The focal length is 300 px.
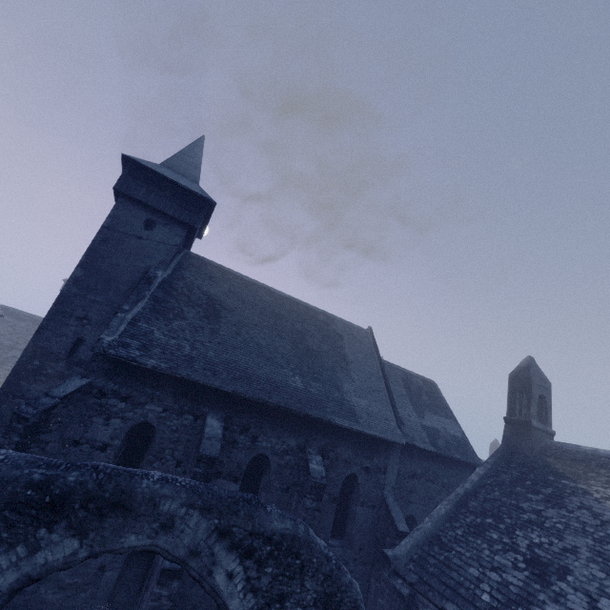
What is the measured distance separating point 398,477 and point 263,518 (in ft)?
32.3

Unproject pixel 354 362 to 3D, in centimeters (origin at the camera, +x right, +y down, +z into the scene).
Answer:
(272, 320, 1691)

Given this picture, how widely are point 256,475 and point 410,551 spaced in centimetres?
647

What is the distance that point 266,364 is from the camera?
524 inches

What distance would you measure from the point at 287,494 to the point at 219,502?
5.86 metres

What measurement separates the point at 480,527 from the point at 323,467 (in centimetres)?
621

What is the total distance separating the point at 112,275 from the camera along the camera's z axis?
12883 millimetres

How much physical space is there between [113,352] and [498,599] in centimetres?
1385

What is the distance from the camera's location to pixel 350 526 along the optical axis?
12883 millimetres

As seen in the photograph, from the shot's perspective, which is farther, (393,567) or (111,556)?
(393,567)

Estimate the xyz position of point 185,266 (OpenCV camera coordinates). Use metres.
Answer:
(-5.95, -1.92, 15.16)

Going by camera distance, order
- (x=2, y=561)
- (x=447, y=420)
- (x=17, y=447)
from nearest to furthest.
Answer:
(x=2, y=561) → (x=17, y=447) → (x=447, y=420)

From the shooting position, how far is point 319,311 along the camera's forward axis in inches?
742

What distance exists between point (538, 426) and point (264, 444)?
42.4ft

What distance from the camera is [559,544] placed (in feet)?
32.0

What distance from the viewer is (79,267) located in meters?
12.4

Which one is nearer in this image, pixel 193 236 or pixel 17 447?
pixel 17 447

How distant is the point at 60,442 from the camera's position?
9.09 meters

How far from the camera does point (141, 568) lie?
30.9 feet

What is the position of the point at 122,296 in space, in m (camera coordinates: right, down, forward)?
(-7.70, -0.34, 12.87)

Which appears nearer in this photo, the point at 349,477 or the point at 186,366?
the point at 186,366

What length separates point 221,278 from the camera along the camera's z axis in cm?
1600

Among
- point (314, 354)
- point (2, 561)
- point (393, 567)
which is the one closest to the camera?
point (2, 561)
